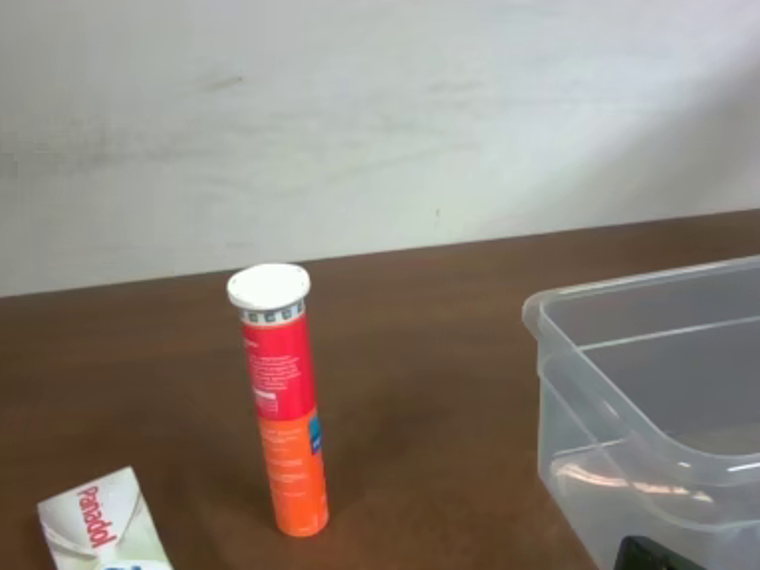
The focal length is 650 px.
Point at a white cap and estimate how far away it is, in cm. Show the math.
Pixel: (268, 286)
Edges: (227, 287), (308, 287)
Size in the image = 308 - 227 = 81 px
Real size: about 3.4 cm
Depth = focal length * real size / size in the image = 650 * 3.4 / 81 = 27.3 cm
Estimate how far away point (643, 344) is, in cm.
32.0
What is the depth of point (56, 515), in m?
0.320
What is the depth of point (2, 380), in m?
0.496
